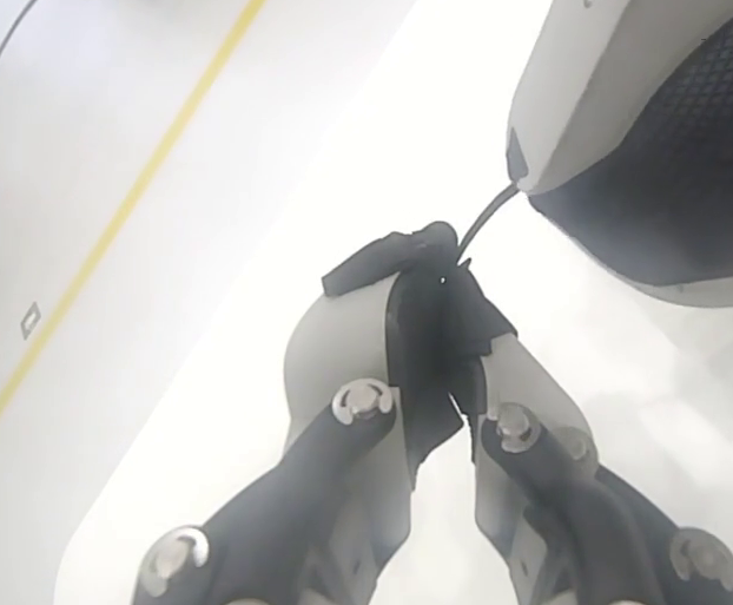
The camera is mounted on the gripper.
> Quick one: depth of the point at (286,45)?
1.762 metres.
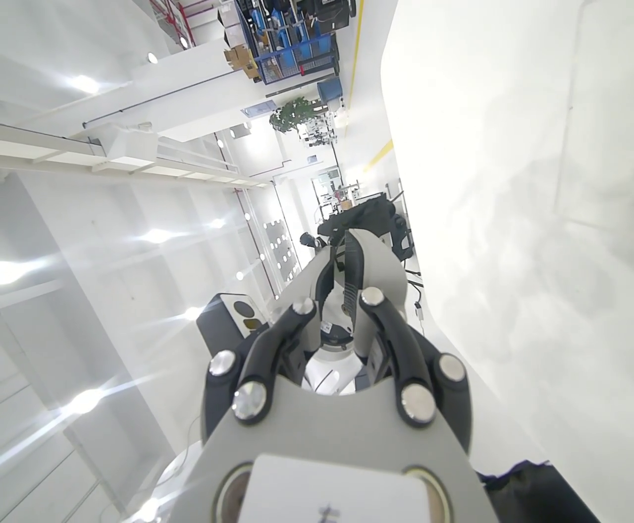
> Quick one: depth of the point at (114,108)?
4.226 metres.
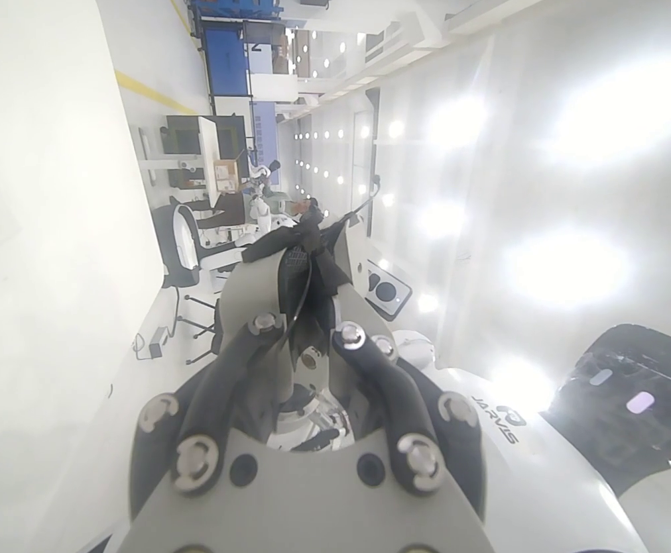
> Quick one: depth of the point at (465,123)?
3.746 metres.
